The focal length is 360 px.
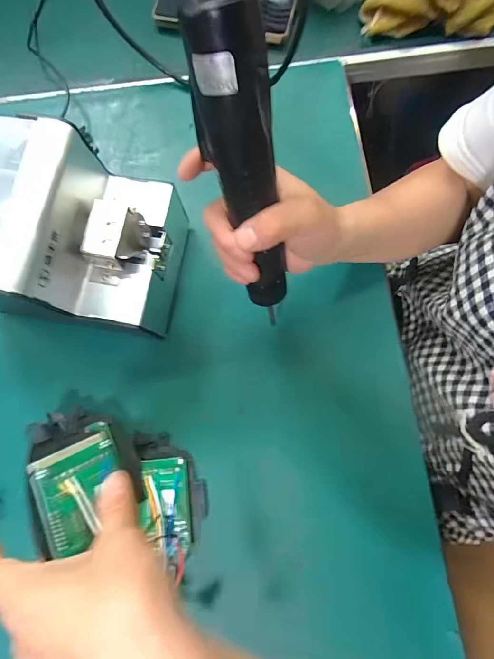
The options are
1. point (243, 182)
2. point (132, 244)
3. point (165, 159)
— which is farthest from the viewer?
point (165, 159)

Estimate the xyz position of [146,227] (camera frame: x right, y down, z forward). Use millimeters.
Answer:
(-80, -83, 282)

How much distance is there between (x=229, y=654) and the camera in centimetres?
17.9

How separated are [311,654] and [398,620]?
0.073 m

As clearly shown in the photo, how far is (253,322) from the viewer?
34.3 centimetres

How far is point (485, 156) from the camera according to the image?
27.0 cm

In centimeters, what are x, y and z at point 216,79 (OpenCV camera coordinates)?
(-1.4, -11.8, 16.2)

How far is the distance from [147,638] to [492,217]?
33.0cm

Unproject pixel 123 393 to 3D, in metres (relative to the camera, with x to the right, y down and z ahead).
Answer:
(-0.116, 0.057, 0.343)

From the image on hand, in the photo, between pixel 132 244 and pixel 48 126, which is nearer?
pixel 48 126

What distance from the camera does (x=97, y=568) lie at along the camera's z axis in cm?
18.8

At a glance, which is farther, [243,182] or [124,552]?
[243,182]

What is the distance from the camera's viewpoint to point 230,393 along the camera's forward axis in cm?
34.5

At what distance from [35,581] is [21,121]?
0.267 metres

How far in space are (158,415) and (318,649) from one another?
8.59 inches

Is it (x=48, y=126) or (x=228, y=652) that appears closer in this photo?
(x=228, y=652)

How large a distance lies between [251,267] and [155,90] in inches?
11.57

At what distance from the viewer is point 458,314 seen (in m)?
0.281

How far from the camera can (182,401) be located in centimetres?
34.1

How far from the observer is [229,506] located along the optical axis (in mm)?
334

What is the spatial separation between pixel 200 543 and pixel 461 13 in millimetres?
597

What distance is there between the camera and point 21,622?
177mm

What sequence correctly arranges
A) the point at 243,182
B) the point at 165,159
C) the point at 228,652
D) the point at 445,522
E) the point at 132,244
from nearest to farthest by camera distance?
the point at 228,652 < the point at 243,182 < the point at 132,244 < the point at 165,159 < the point at 445,522
